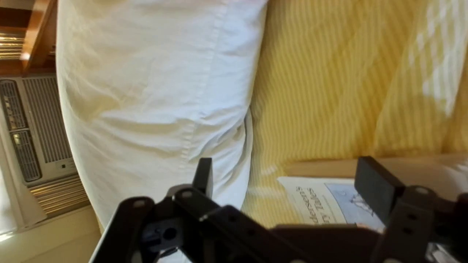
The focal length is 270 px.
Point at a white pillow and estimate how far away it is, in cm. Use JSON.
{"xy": [156, 57], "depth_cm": 30.7}
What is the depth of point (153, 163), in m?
0.368
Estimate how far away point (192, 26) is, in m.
0.290
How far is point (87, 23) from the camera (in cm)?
32.1
